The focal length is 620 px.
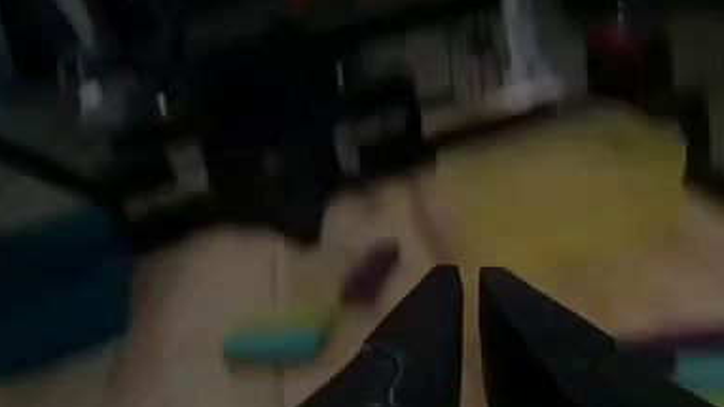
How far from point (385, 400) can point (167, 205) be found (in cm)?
31.4

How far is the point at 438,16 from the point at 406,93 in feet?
2.257

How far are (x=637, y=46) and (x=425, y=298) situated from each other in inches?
109.13

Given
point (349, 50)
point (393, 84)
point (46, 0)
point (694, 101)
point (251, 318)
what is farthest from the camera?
point (46, 0)

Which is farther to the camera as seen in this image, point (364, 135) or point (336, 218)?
point (336, 218)

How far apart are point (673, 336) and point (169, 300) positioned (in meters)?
0.426

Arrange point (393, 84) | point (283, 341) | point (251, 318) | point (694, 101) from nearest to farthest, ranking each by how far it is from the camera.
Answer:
point (393, 84) < point (283, 341) < point (251, 318) < point (694, 101)

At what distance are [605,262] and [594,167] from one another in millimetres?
145

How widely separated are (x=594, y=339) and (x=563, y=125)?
0.535 metres

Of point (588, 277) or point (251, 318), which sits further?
point (251, 318)

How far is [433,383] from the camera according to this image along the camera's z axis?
0.065 metres

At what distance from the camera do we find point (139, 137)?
348mm

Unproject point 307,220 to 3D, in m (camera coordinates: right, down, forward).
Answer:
(-0.026, 0.008, 0.307)

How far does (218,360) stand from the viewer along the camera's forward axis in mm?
480

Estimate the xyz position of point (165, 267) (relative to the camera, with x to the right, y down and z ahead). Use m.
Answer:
(-0.198, 0.065, 0.646)

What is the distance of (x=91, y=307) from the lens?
52.1 cm

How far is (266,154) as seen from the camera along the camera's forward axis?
34.6 cm

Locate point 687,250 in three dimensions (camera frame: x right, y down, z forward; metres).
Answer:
(0.249, 0.037, 0.453)

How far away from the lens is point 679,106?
63.1 centimetres

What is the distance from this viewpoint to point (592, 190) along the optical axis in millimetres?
460

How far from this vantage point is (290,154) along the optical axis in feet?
1.117

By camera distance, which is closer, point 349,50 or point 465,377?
point 465,377

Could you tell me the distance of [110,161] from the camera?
0.338m
